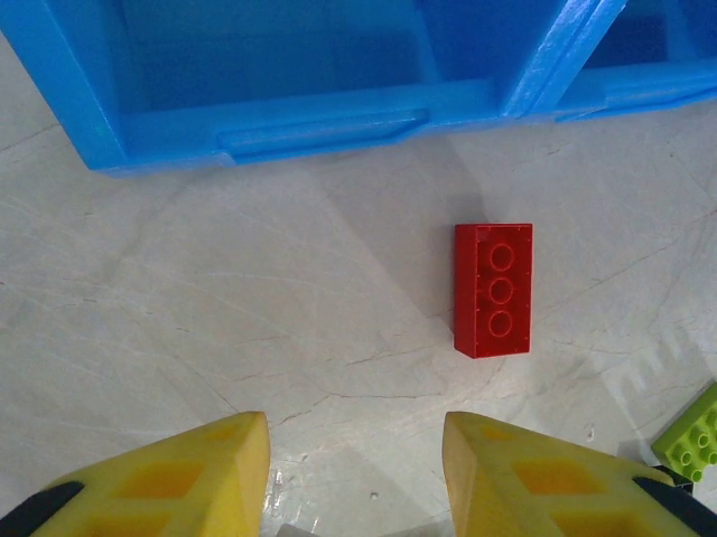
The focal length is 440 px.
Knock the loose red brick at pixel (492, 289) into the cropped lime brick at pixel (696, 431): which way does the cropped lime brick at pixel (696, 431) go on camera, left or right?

Right.

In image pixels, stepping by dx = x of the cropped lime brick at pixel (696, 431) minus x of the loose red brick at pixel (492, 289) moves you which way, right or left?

Right.

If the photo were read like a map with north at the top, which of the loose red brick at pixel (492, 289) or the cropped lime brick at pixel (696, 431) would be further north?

The loose red brick.

